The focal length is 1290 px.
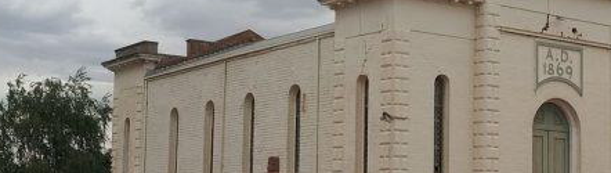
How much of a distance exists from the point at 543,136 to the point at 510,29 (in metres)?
2.59

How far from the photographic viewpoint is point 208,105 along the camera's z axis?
110 ft

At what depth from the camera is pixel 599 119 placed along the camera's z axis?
2824 cm

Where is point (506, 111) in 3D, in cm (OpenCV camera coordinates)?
(419, 52, 2660)

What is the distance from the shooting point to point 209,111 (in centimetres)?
3357

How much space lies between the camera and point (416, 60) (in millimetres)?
25813

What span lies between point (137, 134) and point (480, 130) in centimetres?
1353

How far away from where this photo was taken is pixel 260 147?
101 feet

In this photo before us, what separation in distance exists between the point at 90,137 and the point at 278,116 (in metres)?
18.6

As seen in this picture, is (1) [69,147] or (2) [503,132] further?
(1) [69,147]

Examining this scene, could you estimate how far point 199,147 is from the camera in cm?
3356

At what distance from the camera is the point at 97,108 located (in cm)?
4755

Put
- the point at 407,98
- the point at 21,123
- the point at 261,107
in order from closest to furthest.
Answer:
the point at 407,98, the point at 261,107, the point at 21,123

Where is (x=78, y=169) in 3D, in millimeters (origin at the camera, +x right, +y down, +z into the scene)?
(-7874, 2887, 45632)

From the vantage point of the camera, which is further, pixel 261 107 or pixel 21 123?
pixel 21 123

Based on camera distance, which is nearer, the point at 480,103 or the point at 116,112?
the point at 480,103

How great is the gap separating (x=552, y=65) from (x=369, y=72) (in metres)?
4.21

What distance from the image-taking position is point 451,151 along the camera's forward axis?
1031 inches

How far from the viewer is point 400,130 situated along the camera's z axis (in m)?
25.4

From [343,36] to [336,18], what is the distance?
0.51 m

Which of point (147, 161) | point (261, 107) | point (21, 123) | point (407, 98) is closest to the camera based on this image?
point (407, 98)

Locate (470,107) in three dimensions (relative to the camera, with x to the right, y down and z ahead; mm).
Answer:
(3424, 430, 26532)

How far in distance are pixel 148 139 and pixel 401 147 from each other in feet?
42.0
